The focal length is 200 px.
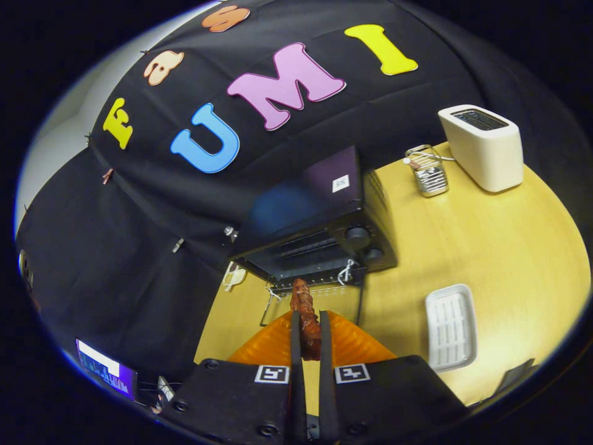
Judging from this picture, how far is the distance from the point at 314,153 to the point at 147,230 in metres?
1.110

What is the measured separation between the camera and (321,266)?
0.477m

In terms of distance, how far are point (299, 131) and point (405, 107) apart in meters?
0.408

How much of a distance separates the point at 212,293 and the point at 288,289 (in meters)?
0.856

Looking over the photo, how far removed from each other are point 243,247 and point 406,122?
709 millimetres

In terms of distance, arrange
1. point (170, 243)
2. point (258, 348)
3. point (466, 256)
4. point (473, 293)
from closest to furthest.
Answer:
point (258, 348)
point (473, 293)
point (466, 256)
point (170, 243)

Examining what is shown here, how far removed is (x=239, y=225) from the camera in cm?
104.4

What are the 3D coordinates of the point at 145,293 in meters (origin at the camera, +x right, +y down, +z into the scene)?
(-0.886, 0.455, 0.856)

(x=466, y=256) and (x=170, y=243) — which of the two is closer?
(x=466, y=256)

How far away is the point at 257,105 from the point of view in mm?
613

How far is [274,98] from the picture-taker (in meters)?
0.587

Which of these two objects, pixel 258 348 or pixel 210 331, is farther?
pixel 210 331

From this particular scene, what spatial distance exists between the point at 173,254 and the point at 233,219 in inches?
19.45

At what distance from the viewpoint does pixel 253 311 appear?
54.5 centimetres

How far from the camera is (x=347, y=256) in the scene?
444 millimetres

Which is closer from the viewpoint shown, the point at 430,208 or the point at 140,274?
the point at 430,208

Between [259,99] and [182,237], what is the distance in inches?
38.74

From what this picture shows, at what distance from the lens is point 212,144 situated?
749 mm

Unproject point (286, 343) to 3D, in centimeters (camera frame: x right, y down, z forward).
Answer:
(-0.6, 7.3, 9.0)

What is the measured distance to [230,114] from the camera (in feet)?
2.115

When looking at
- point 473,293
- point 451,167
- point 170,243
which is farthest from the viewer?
point 170,243

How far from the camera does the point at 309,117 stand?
0.632m

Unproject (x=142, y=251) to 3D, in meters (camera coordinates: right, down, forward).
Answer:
(-0.945, 0.190, 0.958)
